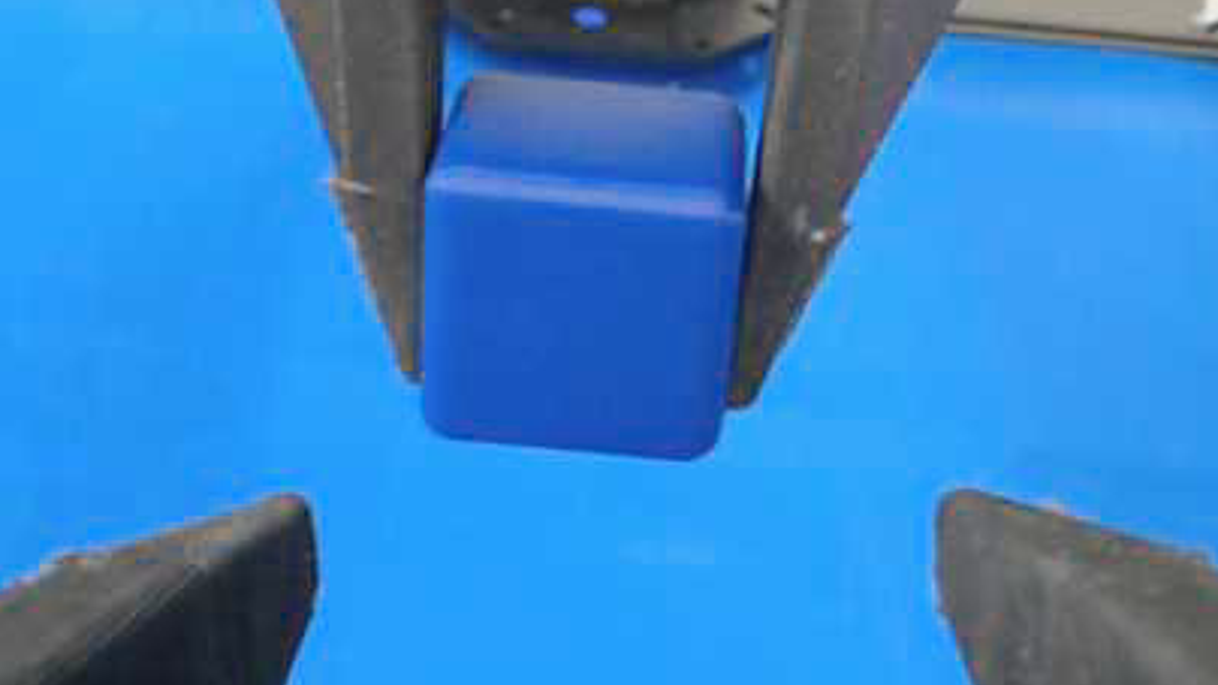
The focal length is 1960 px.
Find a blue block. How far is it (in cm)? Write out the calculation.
Position in the image: (583, 200)
Edges: (426, 251), (735, 279)
Span in the image = √((735 − 426)² + (279 − 251)²) = 310 px
Actual span ≈ 3.5 cm
Depth = focal length × actual span ÷ span in the image = 1960 × 3.5 ÷ 310 = 22.1 cm
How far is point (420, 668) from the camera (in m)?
0.513
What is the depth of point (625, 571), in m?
0.552
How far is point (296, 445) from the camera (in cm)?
56.8
